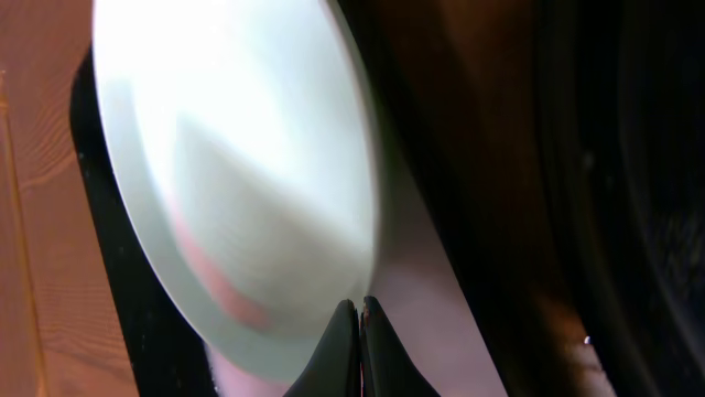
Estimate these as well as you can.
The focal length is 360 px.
Report the depth difference of the spot at pixel (137, 175) with respect to the spot at pixel (373, 152).
=> 0.060 m
What distance separates the spot at pixel (400, 156) from the camera?
=> 0.125 m
Note to self: check how much farther the spot at pixel (188, 318) is from the camera than the spot at pixel (365, 179).
=> 0.049 m
Give the depth of the spot at pixel (87, 22) relative to the camera.
=> 0.282 m
what depth is the spot at pixel (90, 325) at
=> 0.329 m
What's the length of the vector from the spot at pixel (137, 175) to the spot at pixel (373, 152)?
=> 0.136 m
